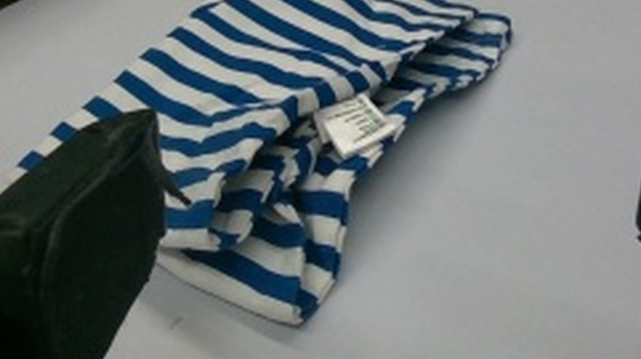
Prompt: Is the width of the white care label larger than 5.6 centimeters?
A. Yes B. No
Response: B

Prompt: Using the striped garment at (309, 33) as the anchor, which vertical direction in the image is the white care label? Select up or down.
A. down B. up
Response: A

